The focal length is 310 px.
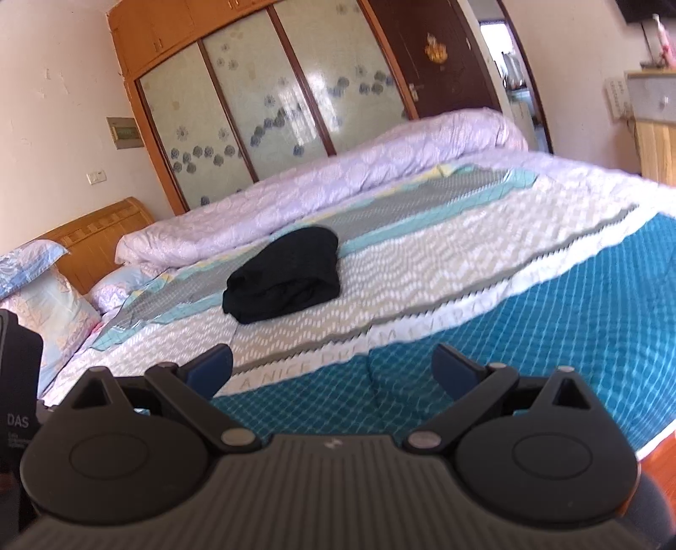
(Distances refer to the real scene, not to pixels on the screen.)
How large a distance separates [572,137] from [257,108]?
228.6cm

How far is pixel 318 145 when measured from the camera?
7.615 feet

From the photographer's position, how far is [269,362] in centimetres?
38.5

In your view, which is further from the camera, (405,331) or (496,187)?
(496,187)

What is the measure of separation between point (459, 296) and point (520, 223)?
215mm

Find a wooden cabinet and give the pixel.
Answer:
[655, 140]

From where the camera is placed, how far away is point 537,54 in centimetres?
134.8

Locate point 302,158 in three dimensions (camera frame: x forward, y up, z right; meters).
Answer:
(2.365, 0.880, -0.227)

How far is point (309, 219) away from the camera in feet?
3.48

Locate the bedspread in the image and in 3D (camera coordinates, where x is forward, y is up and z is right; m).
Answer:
(465, 254), at (0.446, 0.025, 0.202)

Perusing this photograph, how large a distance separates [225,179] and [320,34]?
1411 millimetres

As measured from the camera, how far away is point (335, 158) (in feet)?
4.30

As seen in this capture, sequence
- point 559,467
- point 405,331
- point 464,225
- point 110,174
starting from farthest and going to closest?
point 110,174, point 464,225, point 405,331, point 559,467

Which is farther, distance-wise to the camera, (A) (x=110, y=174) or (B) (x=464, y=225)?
(A) (x=110, y=174)

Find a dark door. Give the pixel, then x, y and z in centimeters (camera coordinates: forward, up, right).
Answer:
(458, 84), at (224.5, 162.2, 110.5)

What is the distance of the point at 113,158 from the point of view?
1.79 meters

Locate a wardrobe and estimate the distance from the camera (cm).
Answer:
(275, 97), 216.6 cm

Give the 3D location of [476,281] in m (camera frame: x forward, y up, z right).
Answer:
(0.373, -0.013, 0.185)

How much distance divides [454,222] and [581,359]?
0.42 m

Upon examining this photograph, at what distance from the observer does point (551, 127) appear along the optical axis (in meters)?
1.60

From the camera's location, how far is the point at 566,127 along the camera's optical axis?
4.770ft
